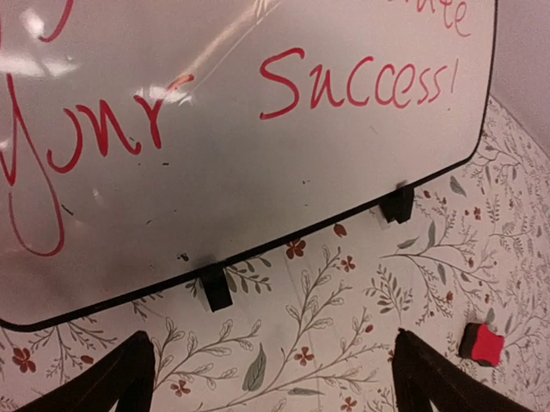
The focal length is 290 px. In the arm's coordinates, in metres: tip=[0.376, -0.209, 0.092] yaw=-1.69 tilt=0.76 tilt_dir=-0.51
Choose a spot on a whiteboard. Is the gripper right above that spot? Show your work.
Whiteboard: pixel (178, 135)
Going straight down, the gripper lands at: (226, 316)
Error right in the picture ≈ -0.036 m
Error up in the picture ≈ 0.082 m
Picture right, in the arm's axes = (cos(yaw), sin(yaw)) = (cos(-1.69), sin(-1.69)) = (-0.119, -0.993)
Picture up, in the arm's axes = (-sin(yaw), cos(yaw)) = (0.993, -0.119)
Move = error right × picture right + error up × picture up = -0.036 × (-0.119, -0.993) + 0.082 × (0.993, -0.119) = (0.086, 0.026) m
New position = tip + move = (0.376, -0.209) + (0.086, 0.026) = (0.462, -0.183) m
Distance to move = √(0.086² + 0.026²) = 0.090 m
Lined up (within 0.02 m)? 0.090 ≥ 0.02, so no
